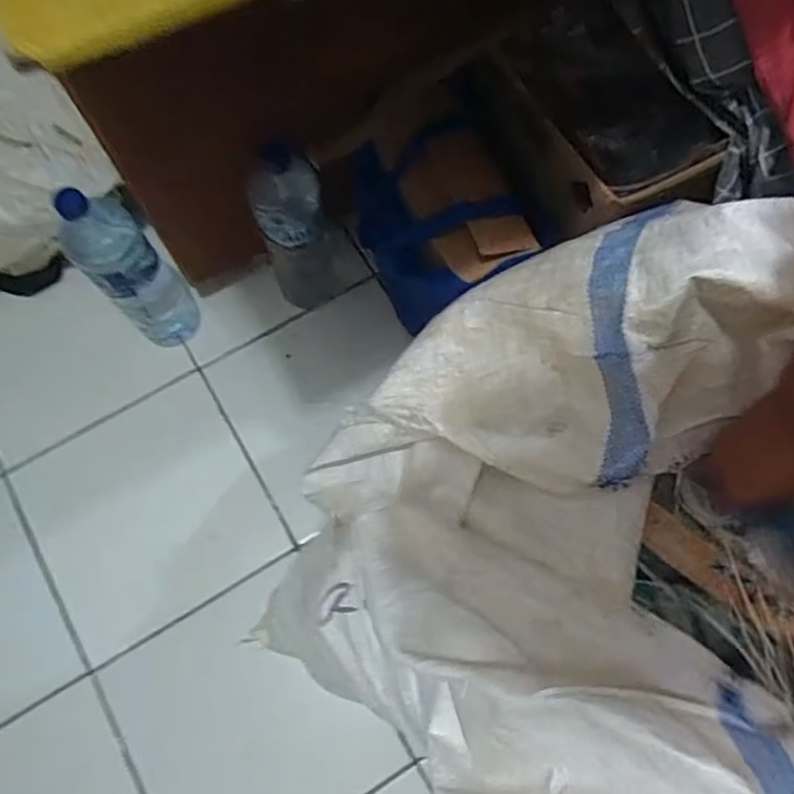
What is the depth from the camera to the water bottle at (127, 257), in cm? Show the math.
Edge pixels: (56, 192), (197, 332)
Actual size across the view ≈ 25.1 cm
Size in pixels = √((197 - 56)² + (332 - 192)²) = 199 px
Focal length ≈ 640 px
Distance from the camera = focal length · actual size / size in pixels = 640 · 25.1 / 199 = 80.7 cm
